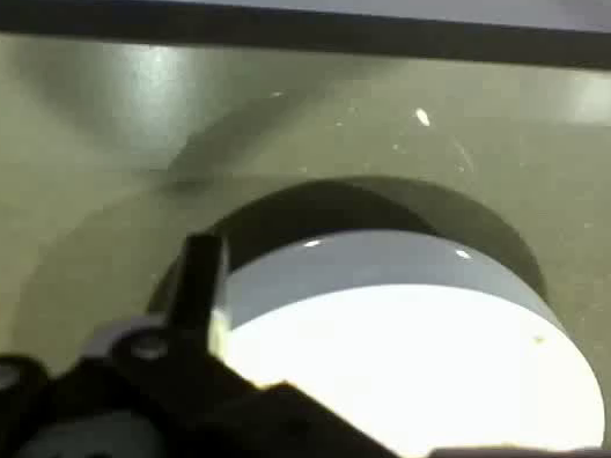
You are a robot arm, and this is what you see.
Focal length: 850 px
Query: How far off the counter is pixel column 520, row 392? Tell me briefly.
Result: Pixel column 520, row 392 is 5.8cm above the counter.
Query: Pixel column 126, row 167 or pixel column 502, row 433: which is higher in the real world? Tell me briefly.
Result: Of pixel column 126, row 167 and pixel column 502, row 433, pixel column 502, row 433 is higher.
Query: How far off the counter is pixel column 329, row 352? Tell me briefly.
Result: Pixel column 329, row 352 is 6.1cm above the counter.
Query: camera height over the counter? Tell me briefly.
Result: The lens's height over the counter is 26.2cm.
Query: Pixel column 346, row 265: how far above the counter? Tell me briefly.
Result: Relative to the counter, the height of pixel column 346, row 265 is 4.7cm.
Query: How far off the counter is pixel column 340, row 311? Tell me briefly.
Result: Pixel column 340, row 311 is 6.1cm above the counter.
